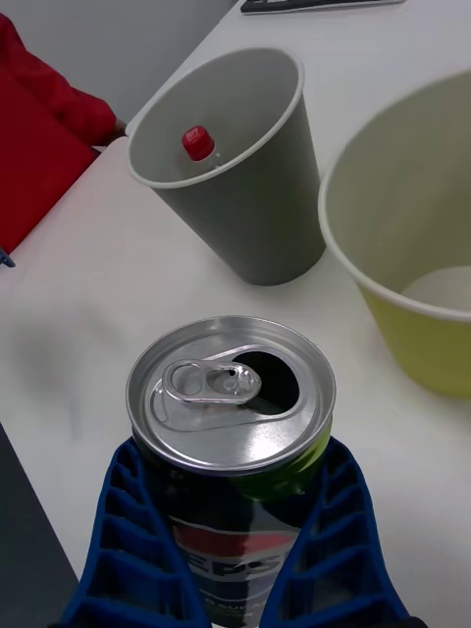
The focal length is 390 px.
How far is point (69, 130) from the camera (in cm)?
89.9
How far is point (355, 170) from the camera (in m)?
0.32
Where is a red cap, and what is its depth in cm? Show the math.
Location: (197, 142)
Endpoints: (189, 129), (206, 157)
Size in the image = √((206 - 189)² + (157 - 129)²) = 33 px
Real size ≈ 3.6 cm
Depth = focal length × real size / size in the image = 390 × 3.6 / 33 = 42.5 cm
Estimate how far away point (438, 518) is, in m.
0.34
